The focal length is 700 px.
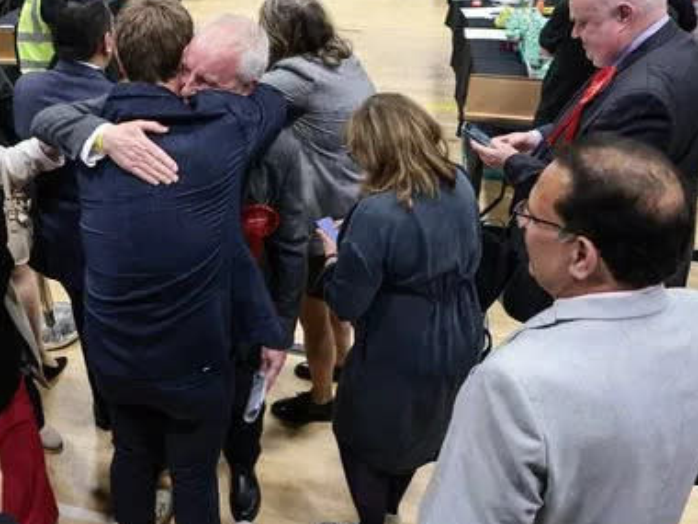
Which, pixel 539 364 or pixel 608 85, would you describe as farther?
pixel 608 85

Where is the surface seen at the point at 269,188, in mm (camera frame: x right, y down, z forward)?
(-261, -232, 2228)

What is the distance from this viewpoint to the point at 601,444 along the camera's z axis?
1.25 m

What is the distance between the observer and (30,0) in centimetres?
323

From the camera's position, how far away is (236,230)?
5.92 feet

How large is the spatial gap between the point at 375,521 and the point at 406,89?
4.84m

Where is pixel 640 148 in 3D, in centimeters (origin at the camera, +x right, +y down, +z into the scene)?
(46, -19, 128)

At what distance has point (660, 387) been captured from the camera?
4.20 feet

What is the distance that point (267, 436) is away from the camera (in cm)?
299

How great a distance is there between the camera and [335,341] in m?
3.12

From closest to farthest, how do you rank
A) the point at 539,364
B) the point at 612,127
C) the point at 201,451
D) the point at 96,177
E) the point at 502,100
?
the point at 539,364
the point at 96,177
the point at 201,451
the point at 612,127
the point at 502,100

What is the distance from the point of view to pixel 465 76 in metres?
5.12

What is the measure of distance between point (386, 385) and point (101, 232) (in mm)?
883

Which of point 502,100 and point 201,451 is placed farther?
point 502,100

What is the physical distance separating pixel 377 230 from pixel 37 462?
1.37m

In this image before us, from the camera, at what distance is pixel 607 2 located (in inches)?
98.8

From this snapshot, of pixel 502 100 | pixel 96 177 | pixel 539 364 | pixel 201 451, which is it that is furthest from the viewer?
pixel 502 100

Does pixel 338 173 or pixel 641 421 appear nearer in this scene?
pixel 641 421

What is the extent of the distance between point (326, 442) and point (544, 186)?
1981mm

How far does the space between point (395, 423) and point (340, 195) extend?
2.75 feet

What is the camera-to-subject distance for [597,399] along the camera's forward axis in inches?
48.1

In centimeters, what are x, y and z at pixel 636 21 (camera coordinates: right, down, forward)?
(89, -78, 254)

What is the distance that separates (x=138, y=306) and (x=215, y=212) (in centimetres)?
30
